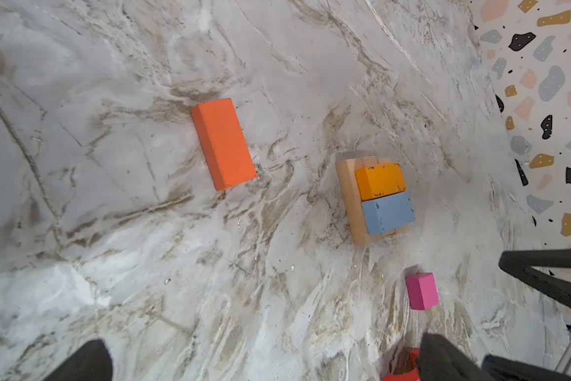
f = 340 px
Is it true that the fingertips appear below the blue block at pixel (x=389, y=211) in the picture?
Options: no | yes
yes
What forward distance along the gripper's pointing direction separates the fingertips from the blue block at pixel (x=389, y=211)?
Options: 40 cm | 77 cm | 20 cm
20 cm
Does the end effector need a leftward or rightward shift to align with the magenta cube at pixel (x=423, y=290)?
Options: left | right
right
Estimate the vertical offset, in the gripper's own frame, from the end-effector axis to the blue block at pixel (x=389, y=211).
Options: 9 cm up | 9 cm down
9 cm down
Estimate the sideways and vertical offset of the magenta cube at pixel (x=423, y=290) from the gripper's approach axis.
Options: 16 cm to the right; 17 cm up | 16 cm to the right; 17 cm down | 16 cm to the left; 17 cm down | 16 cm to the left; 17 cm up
16 cm to the right; 17 cm down
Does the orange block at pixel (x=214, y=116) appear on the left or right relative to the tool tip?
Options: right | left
left
